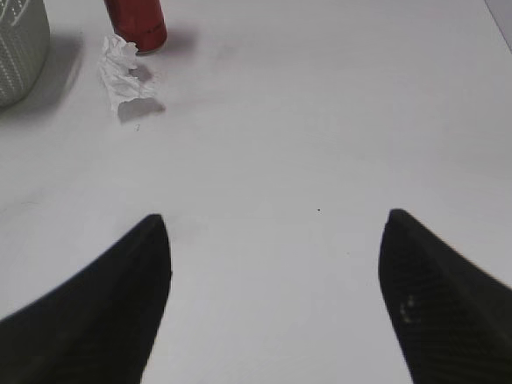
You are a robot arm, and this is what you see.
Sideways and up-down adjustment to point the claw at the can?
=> Left: 15.3 cm, up: 3.1 cm
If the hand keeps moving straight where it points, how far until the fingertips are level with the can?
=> 41.1 cm
